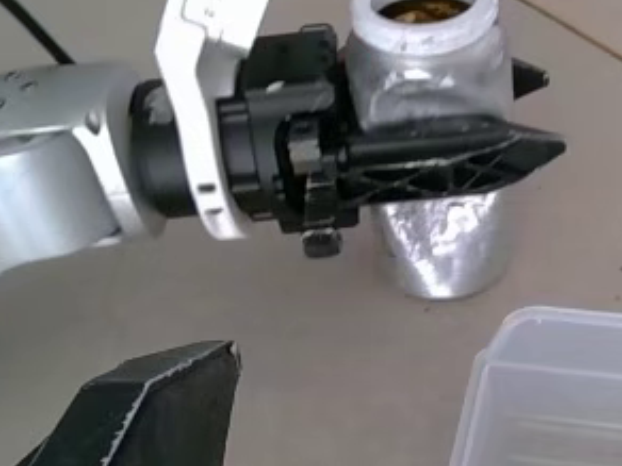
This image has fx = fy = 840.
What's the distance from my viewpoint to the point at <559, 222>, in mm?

around 341 mm

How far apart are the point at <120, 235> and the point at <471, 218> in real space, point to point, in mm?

around 120 mm

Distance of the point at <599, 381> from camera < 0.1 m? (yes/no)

no

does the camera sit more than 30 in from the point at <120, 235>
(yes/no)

no

